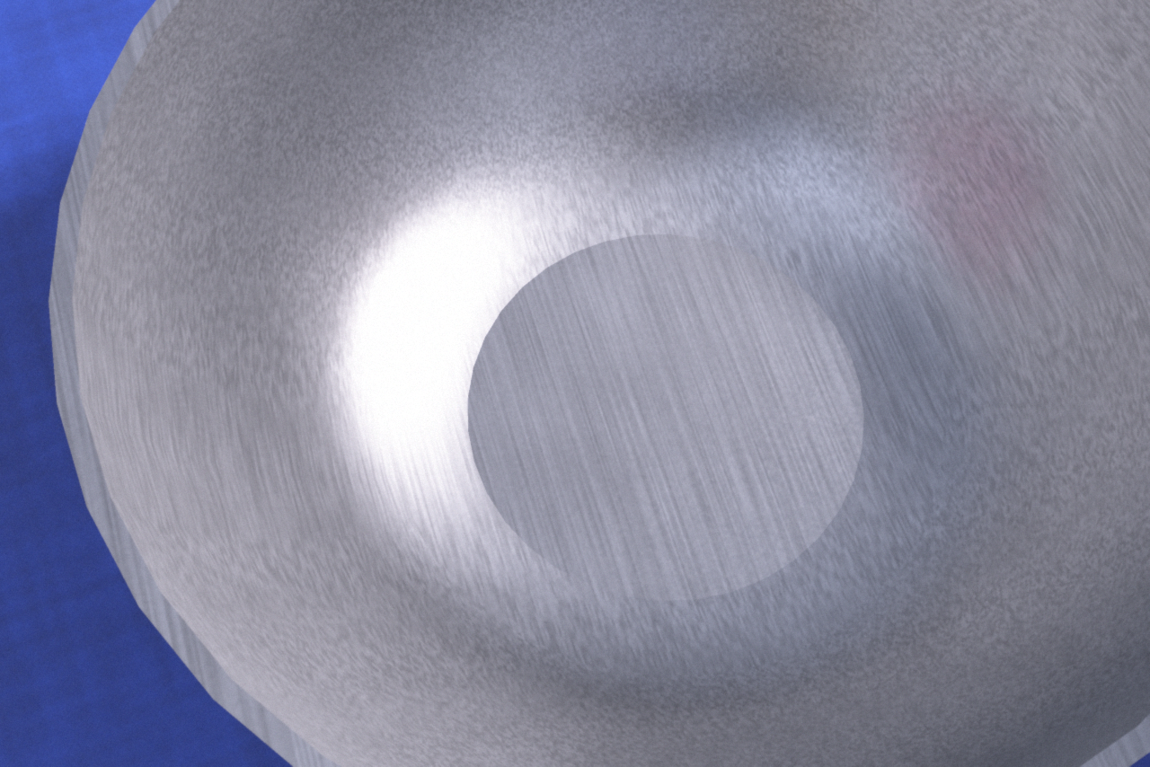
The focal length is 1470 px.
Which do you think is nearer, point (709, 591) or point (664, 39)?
point (709, 591)

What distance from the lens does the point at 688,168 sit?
0.267 metres

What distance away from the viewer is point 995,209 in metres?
0.248

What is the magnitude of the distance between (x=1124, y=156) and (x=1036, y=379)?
0.038m

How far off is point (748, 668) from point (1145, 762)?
0.065m

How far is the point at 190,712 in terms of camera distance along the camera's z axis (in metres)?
0.235

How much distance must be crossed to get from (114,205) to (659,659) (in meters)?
0.107

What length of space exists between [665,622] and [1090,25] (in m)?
0.115

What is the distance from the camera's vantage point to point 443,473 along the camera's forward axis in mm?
245

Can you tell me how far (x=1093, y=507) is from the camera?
0.723ft

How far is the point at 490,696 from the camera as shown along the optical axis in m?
0.218

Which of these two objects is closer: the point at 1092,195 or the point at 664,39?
the point at 1092,195

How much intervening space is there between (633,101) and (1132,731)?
0.466 ft

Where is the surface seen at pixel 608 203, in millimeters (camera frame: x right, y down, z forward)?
(6, -33, 266)

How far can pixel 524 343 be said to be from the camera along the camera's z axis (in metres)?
0.256

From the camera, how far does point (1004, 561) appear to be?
0.226 metres

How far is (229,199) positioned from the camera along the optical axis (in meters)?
0.230

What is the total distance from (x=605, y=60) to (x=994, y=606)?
0.115m

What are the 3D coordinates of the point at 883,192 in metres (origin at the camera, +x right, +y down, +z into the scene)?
(0.054, -0.034, 0.258)

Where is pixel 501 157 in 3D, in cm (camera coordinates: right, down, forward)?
(-1.3, -4.0, 26.2)
